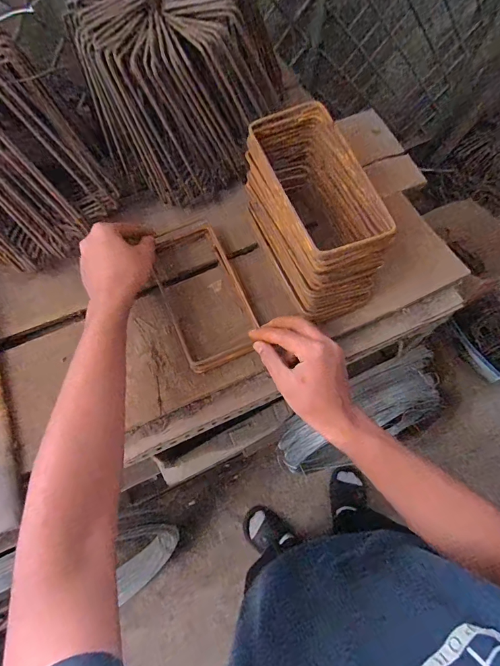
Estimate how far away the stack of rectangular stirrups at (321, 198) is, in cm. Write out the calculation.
Opposite edges: (263, 117), (362, 305)
Physical span ~ 26.7 cm
Span in the image = sqrt((362 - 263)**2 + (305 - 117)**2) = 212 px
Focal length ~ 380 px
Distance = focal length * physical span / span in the image = 380 * 26.7 / 212 = 47.9 cm
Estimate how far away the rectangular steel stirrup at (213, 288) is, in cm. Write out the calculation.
Opposite edges: (175, 228), (232, 361)
Physical span ~ 19.3 cm
Span in the image = sqrt((232 - 175)**2 + (361 - 228)**2) = 145 px
Distance = focal length * physical span / span in the image = 380 * 19.3 / 145 = 50.6 cm
